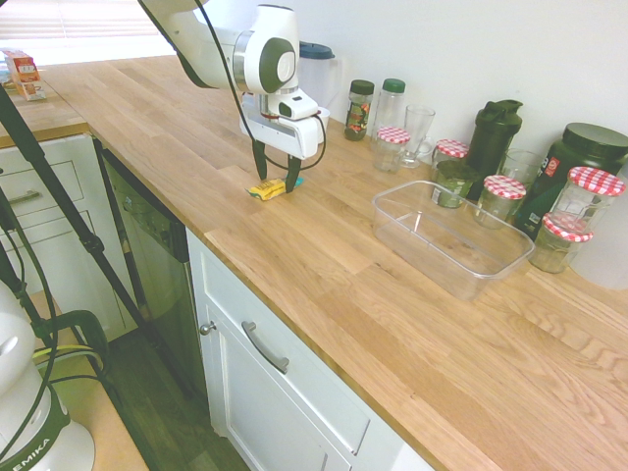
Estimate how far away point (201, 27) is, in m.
0.60
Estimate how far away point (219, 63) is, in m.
0.61
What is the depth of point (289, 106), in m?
0.70
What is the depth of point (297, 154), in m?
0.75
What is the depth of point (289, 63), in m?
0.64
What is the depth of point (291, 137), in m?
0.74
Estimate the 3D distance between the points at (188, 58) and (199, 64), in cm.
1.8
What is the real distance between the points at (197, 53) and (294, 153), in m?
0.24
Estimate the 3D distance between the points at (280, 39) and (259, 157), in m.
0.28
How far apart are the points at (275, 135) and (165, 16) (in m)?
0.31
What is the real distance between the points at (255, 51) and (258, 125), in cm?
21.7
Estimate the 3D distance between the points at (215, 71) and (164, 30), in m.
0.09
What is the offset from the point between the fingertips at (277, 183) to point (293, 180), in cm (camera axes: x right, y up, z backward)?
4.0, 0.2, 4.6
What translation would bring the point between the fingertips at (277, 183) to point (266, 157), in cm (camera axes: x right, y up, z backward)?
-2.4, 5.9, 0.5
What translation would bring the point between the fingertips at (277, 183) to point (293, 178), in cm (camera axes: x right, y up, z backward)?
4.0, 0.6, 5.0
